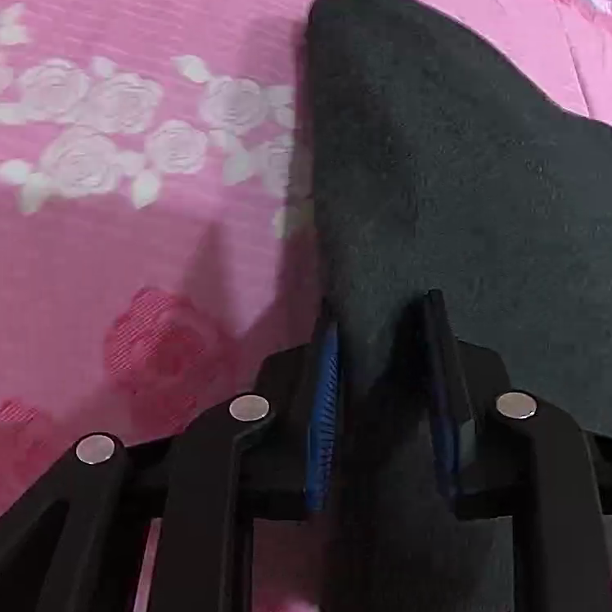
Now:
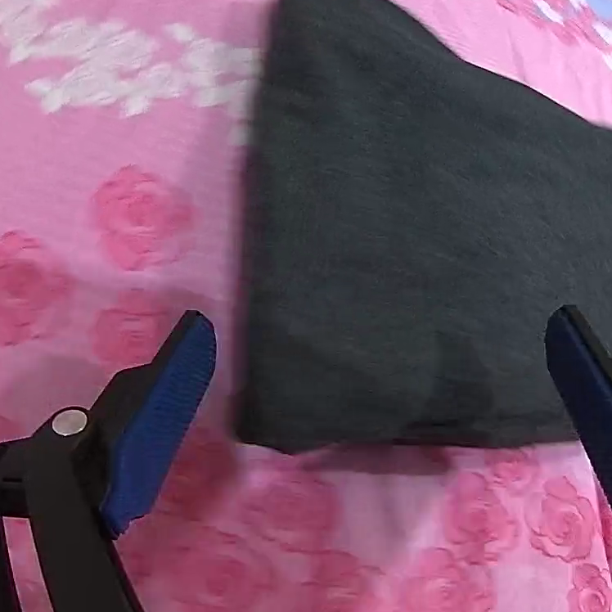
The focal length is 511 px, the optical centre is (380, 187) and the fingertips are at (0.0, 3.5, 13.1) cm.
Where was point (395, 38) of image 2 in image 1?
[460, 68]
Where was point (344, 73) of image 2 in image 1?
[406, 120]
